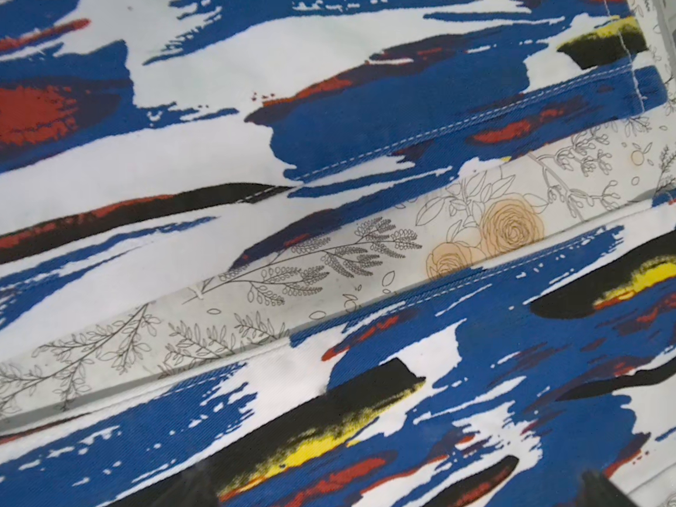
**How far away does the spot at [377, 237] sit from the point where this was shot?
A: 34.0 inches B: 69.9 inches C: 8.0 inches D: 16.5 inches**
C

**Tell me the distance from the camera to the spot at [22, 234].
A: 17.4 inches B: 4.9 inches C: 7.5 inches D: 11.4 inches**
C

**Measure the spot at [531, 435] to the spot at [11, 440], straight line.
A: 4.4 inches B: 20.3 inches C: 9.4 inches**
C

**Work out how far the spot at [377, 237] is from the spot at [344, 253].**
0.7 inches.

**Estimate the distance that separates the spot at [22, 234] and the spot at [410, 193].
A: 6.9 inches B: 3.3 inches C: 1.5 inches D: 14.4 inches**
A

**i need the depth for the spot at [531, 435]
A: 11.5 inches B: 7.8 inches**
B

